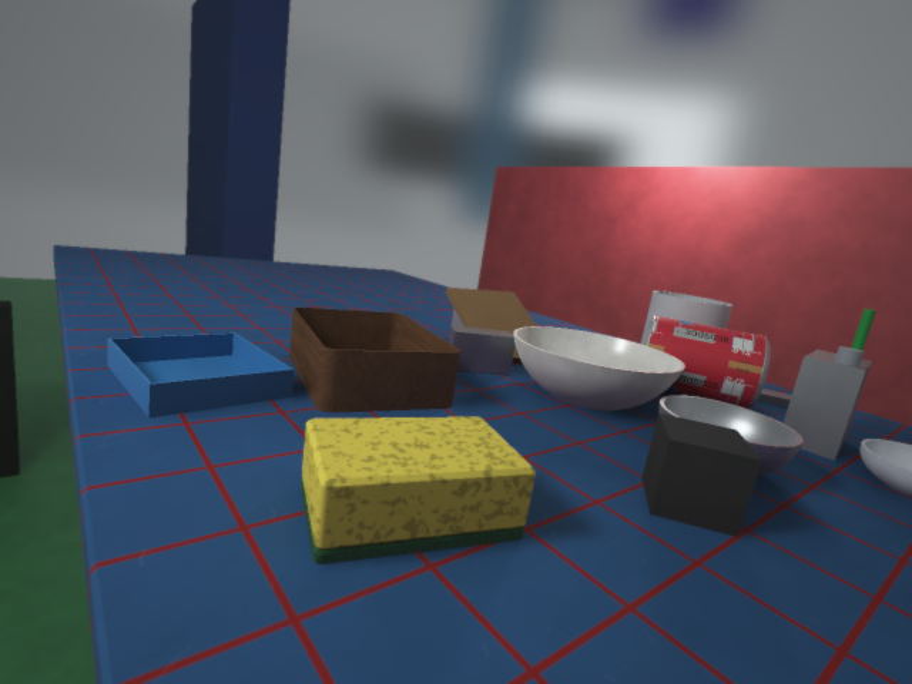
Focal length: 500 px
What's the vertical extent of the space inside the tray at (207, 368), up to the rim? Approx. 19 mm.
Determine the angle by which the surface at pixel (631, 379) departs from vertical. Approx. 21°.
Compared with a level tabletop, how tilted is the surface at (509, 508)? Approx. 90°.
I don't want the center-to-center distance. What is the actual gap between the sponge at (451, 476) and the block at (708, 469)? Approx. 82 mm.
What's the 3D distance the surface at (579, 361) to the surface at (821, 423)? Approx. 202 mm.
